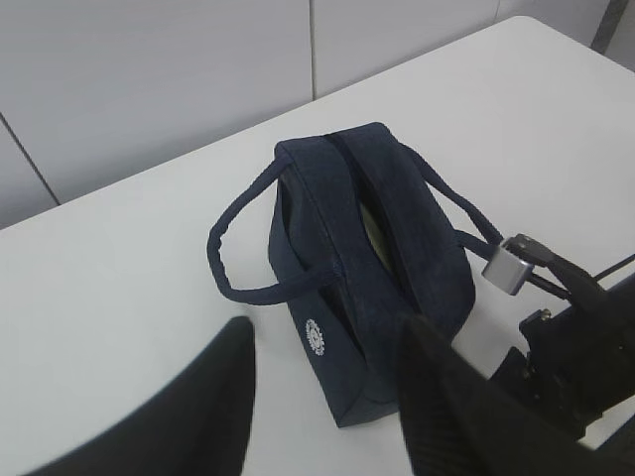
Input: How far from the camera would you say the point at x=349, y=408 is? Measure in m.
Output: 0.398 m, roughly.
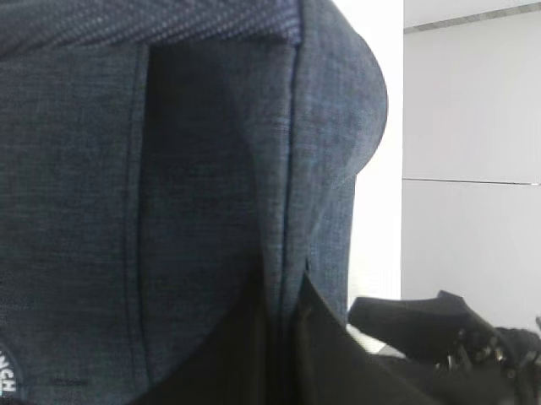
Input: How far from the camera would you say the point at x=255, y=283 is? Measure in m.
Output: 0.107 m, roughly.
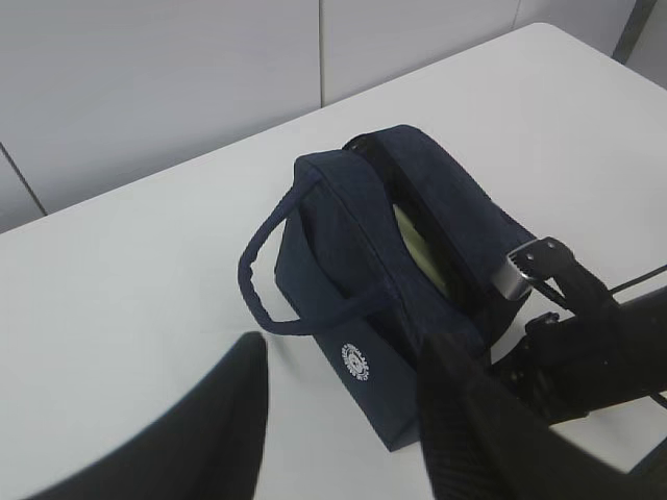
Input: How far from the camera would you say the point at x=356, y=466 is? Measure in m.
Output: 0.438 m, roughly.
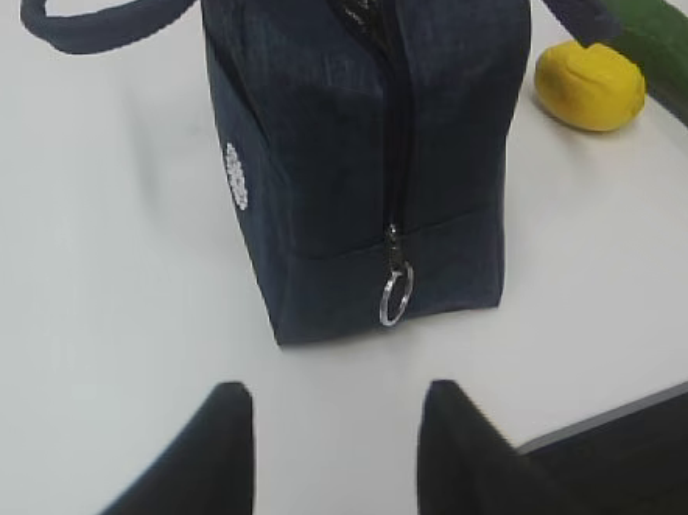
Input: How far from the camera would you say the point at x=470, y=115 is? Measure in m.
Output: 0.271 m, roughly.
